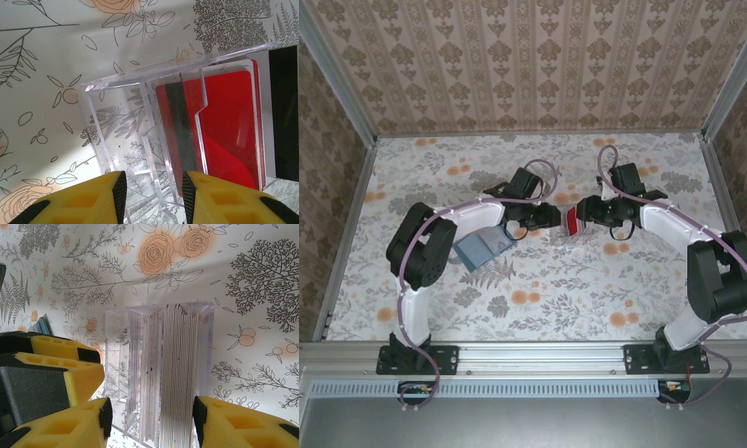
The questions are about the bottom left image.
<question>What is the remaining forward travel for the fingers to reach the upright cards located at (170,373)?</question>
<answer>0.8 in.</answer>
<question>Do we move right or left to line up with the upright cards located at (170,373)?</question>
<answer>Right.</answer>
